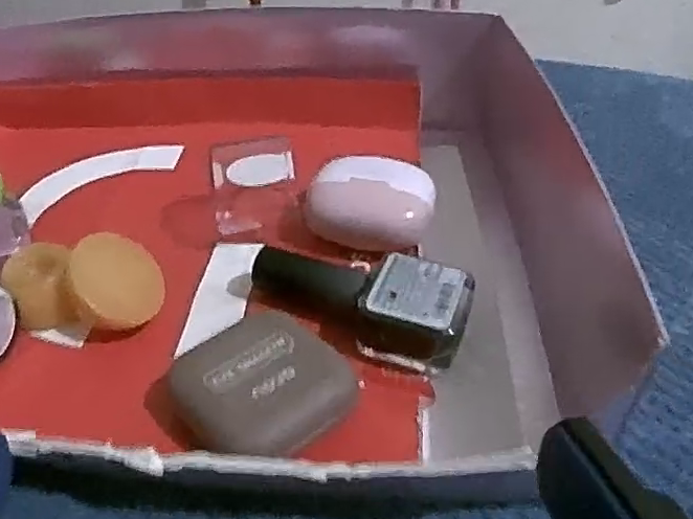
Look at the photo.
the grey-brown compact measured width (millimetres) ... 47
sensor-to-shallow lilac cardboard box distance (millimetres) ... 192
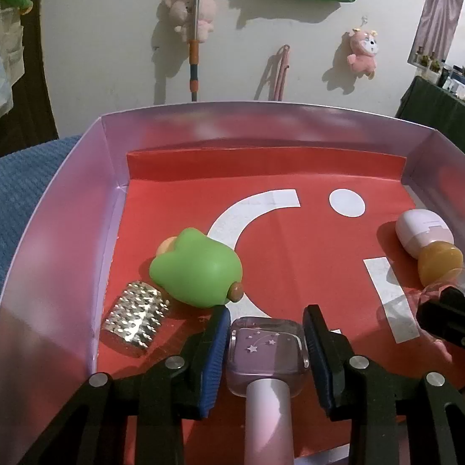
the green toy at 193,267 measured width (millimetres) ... 33
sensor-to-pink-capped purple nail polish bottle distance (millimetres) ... 101
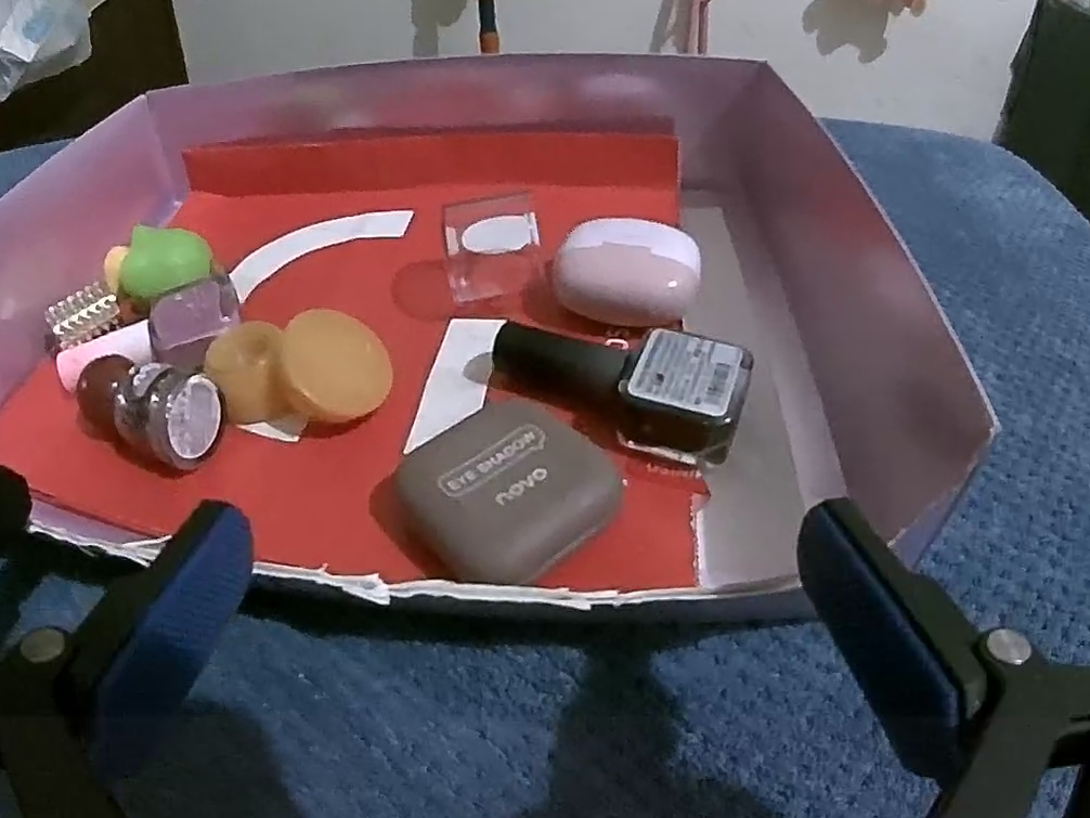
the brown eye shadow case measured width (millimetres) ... 46
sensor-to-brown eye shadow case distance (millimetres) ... 156
